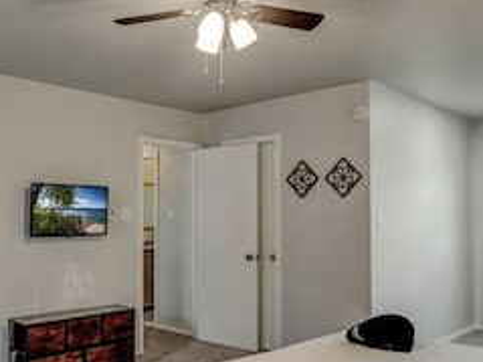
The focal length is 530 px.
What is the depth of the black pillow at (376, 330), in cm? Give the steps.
Endpoints: (345, 332), (415, 342)
Actual size ≈ 37.6 cm
Apparent size = sqrt((415 - 345)^2 + (342 - 332)^2) = 71 px
Depth = focal length * actual size / apparent size = 530 * 37.6 / 71 = 280.7 cm
